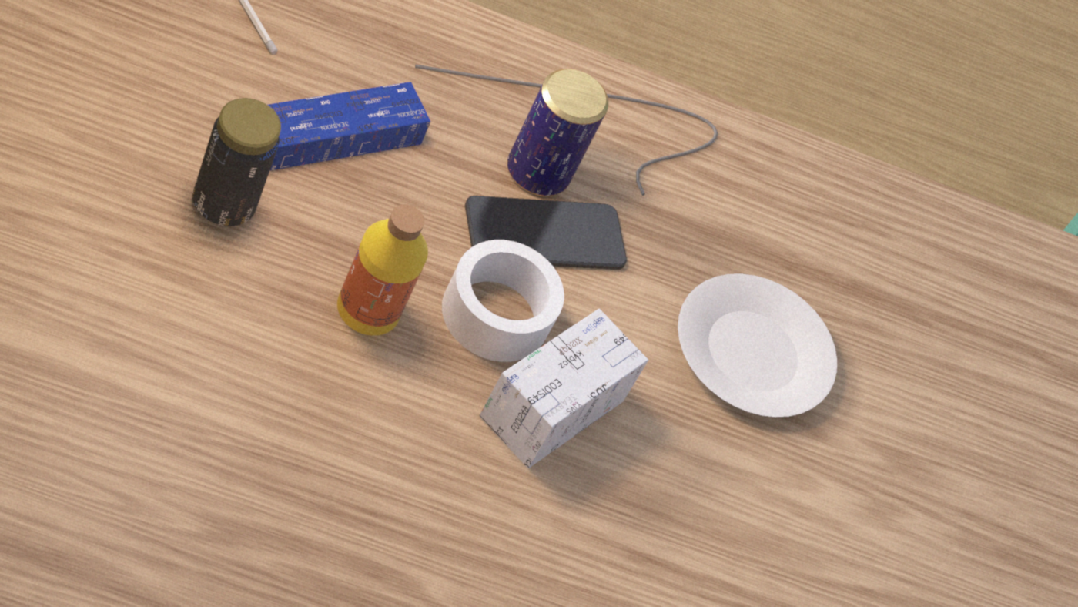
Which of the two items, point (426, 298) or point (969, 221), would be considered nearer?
point (426, 298)

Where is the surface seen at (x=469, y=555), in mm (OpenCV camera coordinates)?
(-60, 217, 2026)

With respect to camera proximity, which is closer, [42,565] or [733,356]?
[42,565]

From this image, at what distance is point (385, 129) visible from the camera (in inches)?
87.45

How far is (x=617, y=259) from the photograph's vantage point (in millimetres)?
2255

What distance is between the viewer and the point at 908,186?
8.011 ft

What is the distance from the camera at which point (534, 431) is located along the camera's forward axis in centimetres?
206.1

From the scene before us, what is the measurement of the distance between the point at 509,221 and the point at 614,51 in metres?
1.522

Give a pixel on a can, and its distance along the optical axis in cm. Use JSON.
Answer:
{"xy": [557, 132], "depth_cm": 220.2}

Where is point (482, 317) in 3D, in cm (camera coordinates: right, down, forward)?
(-5.1, 1.3, 211.5)

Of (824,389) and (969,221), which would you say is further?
(969,221)

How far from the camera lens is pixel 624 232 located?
2.288 meters

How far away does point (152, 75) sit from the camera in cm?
222.0

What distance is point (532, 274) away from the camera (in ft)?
7.148

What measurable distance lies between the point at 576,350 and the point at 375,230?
21.0 cm

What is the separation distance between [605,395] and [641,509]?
0.109 meters

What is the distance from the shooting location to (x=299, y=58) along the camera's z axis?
2288mm

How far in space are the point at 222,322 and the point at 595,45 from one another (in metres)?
1.726
